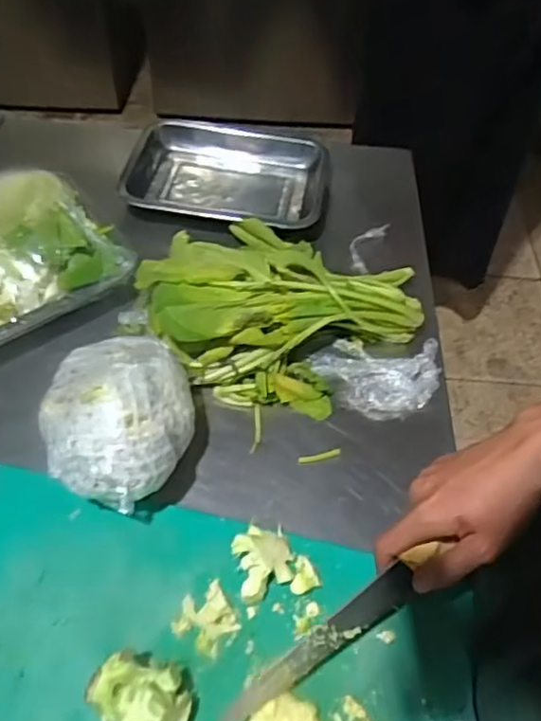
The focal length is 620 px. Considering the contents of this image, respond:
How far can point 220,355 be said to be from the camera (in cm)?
62.9

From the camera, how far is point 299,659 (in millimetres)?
445

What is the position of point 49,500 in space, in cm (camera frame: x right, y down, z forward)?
(-19.6, 12.4, 55.2)

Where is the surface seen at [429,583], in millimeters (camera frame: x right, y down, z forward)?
(116, 162, 456)

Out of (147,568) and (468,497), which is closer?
(468,497)

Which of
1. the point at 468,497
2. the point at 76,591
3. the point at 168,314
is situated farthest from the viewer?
the point at 168,314

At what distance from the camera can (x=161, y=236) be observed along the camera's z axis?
2.590 feet

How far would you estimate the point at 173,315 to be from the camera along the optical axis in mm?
605

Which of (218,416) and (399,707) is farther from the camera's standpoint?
(218,416)

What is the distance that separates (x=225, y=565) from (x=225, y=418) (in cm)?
15.3

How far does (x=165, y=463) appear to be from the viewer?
52.1cm

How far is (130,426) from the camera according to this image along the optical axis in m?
0.51

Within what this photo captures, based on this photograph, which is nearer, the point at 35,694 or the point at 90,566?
the point at 35,694

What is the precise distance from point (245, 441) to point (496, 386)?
47.01 inches

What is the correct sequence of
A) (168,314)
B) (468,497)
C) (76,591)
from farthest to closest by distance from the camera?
1. (168,314)
2. (76,591)
3. (468,497)

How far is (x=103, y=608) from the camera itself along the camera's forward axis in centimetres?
50.2

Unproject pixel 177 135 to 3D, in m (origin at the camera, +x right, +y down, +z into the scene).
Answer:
(-0.128, -0.309, 0.846)

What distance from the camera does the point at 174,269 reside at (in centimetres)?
63.5

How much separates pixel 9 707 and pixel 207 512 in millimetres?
207

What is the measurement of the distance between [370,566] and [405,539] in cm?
9.1

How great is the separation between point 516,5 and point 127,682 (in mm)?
1233

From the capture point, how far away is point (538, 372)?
1.68m

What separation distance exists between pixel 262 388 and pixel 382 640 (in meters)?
0.25
